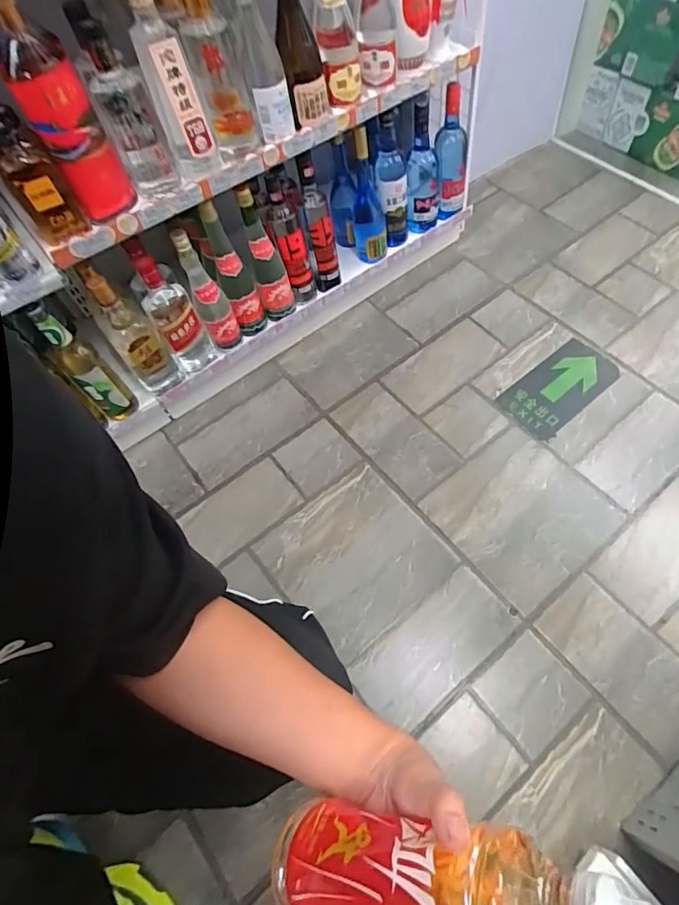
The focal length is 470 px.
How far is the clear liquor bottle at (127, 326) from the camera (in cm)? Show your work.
Edge pixels: (84, 263), (166, 387)
True size ≈ 28.2 cm
Size in pixels = √((166 - 84)² + (387 - 263)²) = 149 px
Distance = focal length × true size / size in pixels = 470 × 28.2 / 149 = 89.0 cm
